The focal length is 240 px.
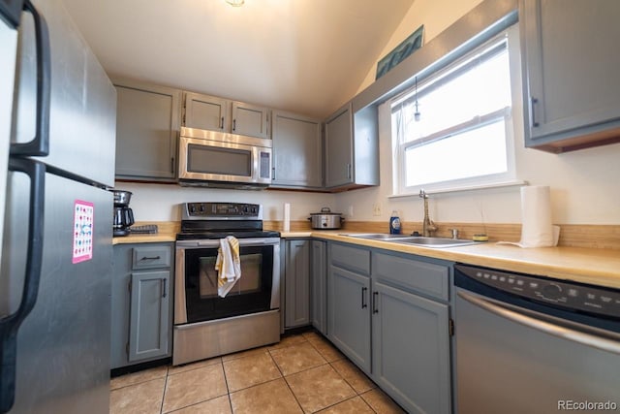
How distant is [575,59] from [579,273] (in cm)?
84

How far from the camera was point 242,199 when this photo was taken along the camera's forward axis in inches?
102

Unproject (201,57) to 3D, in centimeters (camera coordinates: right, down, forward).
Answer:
(-96, -132, 213)

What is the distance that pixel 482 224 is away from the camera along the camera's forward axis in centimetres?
148

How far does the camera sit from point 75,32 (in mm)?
772

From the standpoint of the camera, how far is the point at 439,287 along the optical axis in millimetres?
1070

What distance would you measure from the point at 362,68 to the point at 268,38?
38.5 inches

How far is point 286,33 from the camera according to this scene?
2090 millimetres

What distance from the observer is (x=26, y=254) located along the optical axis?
21.9 inches

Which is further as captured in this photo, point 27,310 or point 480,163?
point 480,163

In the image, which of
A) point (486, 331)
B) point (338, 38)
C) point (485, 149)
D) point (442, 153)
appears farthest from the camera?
point (338, 38)

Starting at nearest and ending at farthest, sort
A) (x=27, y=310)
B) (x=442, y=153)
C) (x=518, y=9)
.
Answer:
(x=27, y=310)
(x=518, y=9)
(x=442, y=153)

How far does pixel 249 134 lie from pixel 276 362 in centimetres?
199

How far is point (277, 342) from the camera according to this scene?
206cm

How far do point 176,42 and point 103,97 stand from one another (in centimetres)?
137

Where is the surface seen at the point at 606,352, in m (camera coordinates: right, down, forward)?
(0.74, 0.36, 0.60)

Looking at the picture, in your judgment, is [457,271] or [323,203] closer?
[457,271]

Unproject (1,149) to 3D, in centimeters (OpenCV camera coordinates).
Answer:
(-65, -12, 51)

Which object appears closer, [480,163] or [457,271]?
[457,271]

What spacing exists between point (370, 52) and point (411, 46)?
470mm

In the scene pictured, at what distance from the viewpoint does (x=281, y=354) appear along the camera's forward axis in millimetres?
1902

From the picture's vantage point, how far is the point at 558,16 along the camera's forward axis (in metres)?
0.98

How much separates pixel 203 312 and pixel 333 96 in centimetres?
248
